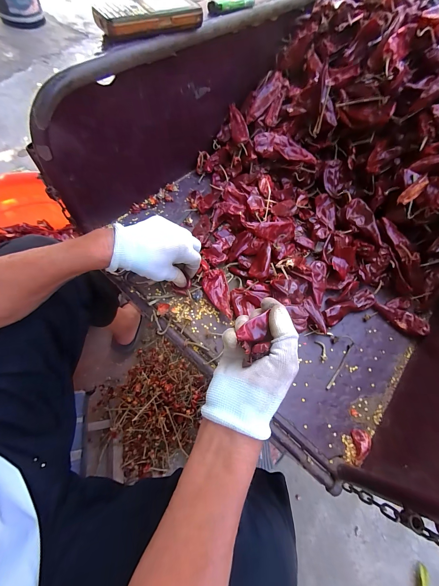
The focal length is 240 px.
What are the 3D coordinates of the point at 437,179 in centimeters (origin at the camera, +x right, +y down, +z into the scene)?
(33.8, -17.6, 37.5)

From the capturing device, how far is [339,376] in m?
0.36

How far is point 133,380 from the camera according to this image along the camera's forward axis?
721 millimetres

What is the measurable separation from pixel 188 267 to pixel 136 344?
50.8 cm

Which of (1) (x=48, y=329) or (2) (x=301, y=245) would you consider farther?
(2) (x=301, y=245)

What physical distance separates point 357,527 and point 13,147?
6.197ft

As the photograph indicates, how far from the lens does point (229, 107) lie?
19.48 inches

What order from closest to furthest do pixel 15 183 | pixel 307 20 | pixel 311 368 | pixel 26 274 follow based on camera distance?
pixel 26 274 → pixel 311 368 → pixel 307 20 → pixel 15 183

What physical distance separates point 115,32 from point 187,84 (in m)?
0.13

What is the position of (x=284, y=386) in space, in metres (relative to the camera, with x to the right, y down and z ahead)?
(0.057, 0.081, 0.212)

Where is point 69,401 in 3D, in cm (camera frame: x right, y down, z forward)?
(-29.1, 21.1, 46.9)

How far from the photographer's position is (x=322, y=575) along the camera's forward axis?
55.6 centimetres

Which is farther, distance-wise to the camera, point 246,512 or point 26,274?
point 26,274

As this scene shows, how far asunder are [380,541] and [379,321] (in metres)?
0.61

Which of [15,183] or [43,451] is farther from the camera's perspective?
[15,183]

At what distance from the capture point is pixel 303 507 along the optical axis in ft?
2.05

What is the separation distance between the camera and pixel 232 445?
0.680 feet

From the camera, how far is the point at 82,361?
742 millimetres

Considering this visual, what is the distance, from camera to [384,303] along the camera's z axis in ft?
1.35

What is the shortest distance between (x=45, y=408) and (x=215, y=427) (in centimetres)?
34.6

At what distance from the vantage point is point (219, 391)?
232mm

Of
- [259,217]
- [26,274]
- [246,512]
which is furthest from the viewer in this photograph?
[259,217]

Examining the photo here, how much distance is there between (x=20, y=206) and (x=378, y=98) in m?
1.04
